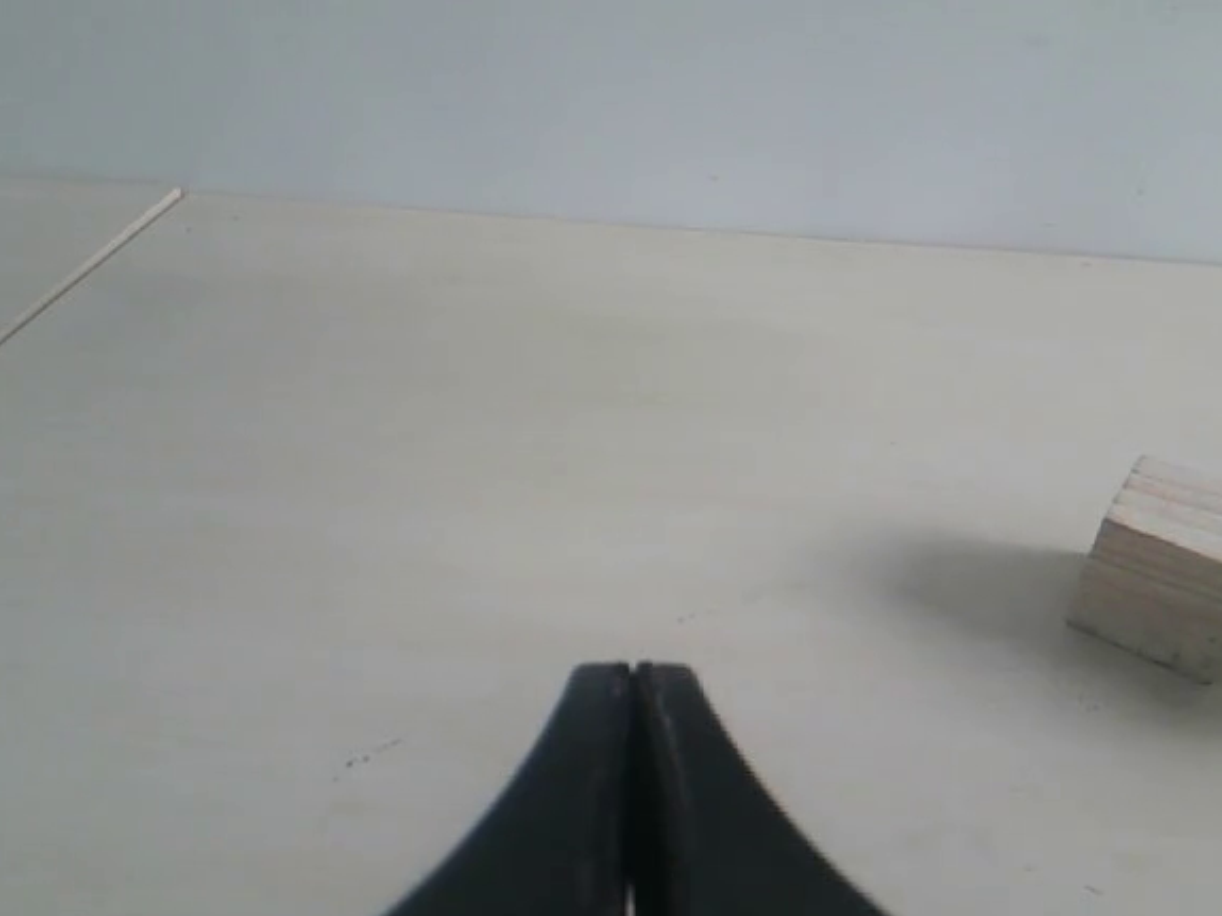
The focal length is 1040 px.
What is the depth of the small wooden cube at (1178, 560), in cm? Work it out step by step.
True size ≈ 6.7 cm
Edge pixels: (1140, 656), (1211, 478)
Apparent size = sqrt((1211 - 1140)^2 + (656 - 478)^2) = 192 px
Distance from the camera = focal length * true size / apparent size = 1040 * 6.7 / 192 = 36.3 cm
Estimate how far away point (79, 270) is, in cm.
59.0
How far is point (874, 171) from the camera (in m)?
0.637
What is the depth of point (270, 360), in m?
0.520
